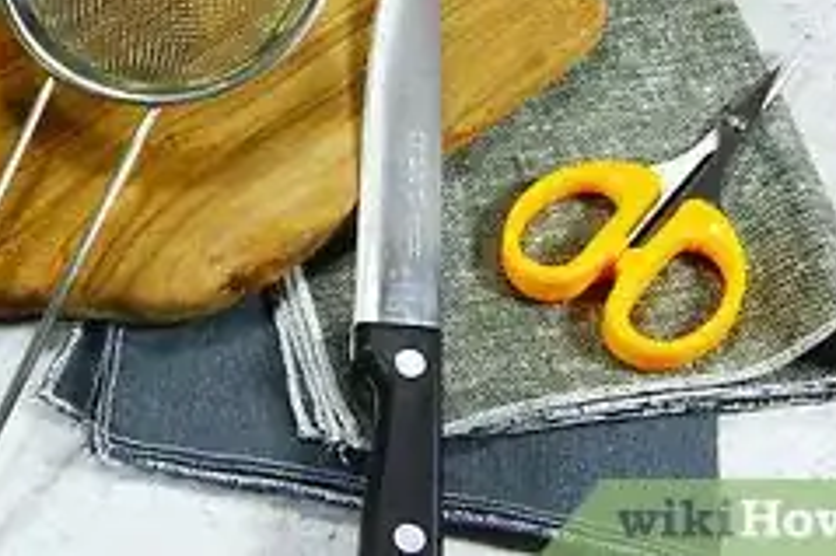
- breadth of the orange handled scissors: 2.1 inches
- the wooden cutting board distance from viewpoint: 30.1 inches
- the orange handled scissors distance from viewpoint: 29.8 inches
